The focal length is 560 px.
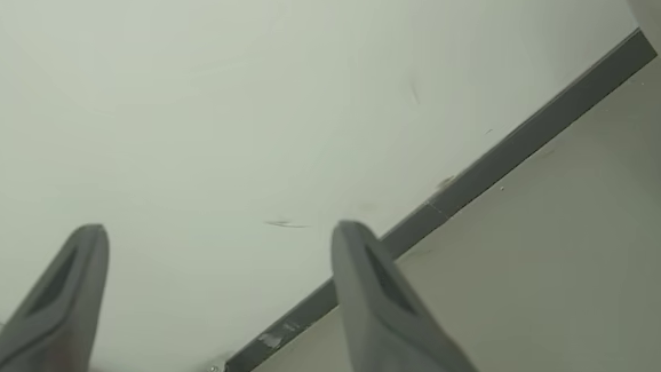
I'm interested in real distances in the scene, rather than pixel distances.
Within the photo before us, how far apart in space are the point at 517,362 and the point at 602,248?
152 millimetres

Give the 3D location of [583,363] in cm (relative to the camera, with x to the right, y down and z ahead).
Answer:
(25.3, 18.2, 62.6)

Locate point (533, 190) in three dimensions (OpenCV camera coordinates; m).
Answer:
(0.256, 0.011, 0.822)

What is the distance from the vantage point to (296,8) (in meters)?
0.703

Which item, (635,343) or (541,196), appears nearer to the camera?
(635,343)

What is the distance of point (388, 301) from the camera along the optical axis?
9.9 centimetres

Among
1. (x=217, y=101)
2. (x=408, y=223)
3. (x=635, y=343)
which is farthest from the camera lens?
(x=408, y=223)

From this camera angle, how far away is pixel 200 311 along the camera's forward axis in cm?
93.1

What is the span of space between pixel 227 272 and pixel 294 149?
0.781 ft

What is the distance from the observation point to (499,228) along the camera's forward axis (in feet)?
2.696

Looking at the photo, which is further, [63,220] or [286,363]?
[286,363]

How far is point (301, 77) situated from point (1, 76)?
0.387 m

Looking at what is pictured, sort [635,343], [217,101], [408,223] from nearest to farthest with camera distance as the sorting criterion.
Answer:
1. [635,343]
2. [217,101]
3. [408,223]

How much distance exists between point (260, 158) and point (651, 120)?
1.492ft

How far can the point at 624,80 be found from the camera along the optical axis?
2.652 feet

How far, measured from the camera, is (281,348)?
99.5cm

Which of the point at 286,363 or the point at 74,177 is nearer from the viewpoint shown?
the point at 74,177

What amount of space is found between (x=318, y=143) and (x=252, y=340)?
38.9 centimetres

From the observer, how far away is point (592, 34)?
77.1 cm

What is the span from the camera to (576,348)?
0.642 metres

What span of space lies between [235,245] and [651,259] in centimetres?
50.8

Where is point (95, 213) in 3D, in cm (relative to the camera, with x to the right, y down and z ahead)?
(-34.2, 3.6, 79.3)

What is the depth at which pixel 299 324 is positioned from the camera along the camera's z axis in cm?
96.5
